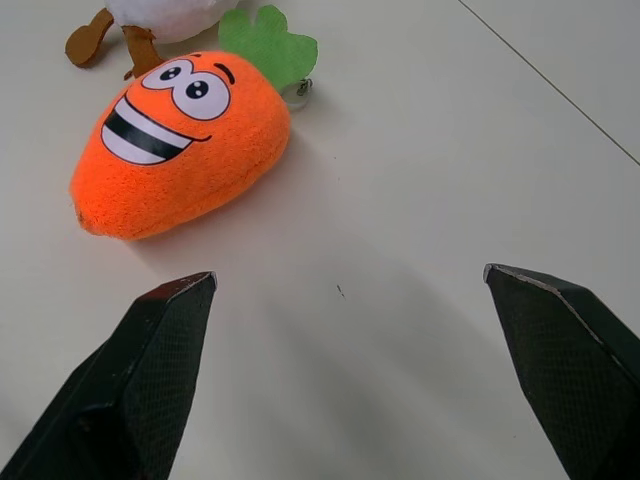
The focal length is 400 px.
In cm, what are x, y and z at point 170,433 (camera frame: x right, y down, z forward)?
(-2.7, 3.5, 7.2)

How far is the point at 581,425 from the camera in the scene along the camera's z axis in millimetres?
67

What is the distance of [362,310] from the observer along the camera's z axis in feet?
0.576

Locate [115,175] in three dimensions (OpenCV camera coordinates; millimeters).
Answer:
(-74, -24, 146)

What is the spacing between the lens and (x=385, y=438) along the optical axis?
0.153m

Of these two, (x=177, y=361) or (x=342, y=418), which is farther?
(x=342, y=418)

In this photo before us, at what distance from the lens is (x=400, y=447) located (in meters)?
0.151

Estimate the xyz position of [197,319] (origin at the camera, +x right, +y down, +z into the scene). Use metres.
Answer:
(-0.027, 0.018, 0.090)

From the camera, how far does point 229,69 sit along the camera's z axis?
16.0 cm

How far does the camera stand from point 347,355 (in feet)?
0.549

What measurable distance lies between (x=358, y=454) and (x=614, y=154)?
0.733 feet

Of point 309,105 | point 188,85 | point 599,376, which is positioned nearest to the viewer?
point 599,376

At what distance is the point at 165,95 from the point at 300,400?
0.129 m

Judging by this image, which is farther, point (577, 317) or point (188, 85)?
point (188, 85)

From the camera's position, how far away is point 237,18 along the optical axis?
0.606 feet

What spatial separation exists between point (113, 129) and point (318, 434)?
0.140 meters

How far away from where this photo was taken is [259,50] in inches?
7.22

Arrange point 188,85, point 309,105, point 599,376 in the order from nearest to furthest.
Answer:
point 599,376, point 188,85, point 309,105

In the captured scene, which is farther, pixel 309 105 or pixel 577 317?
pixel 309 105

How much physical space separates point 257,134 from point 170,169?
38 millimetres

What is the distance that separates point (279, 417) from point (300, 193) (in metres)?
0.100

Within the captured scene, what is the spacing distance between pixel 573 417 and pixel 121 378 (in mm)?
76

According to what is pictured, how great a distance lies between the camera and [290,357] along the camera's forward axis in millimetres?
162
